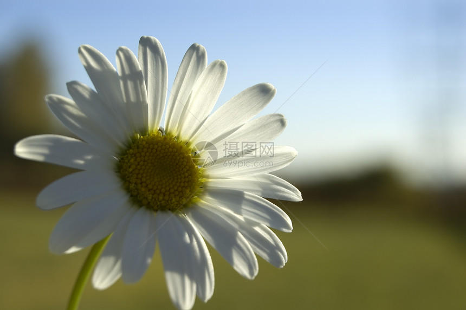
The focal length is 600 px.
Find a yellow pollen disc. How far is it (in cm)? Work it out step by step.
Pixel: (160, 173)
Edge pixels: (126, 150), (193, 197)
Size in the image = sqrt((193 - 126)^2 + (197 - 150)^2) = 82 px
Real size: about 1.5 cm
Depth = focal length * real size / size in the image = 600 * 1.5 / 82 = 11.0 cm
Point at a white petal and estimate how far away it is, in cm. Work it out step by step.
Pixel: (62, 152)
Edge pixels: (17, 143), (114, 161)
Size in the image = sqrt((114 - 17)^2 + (161 - 143)^2) = 99 px
Real size: about 1.6 cm
Depth = focal length * real size / size in the image = 600 * 1.6 / 99 = 9.7 cm
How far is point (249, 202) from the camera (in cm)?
10.8
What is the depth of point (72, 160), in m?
0.095
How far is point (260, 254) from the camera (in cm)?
10.2
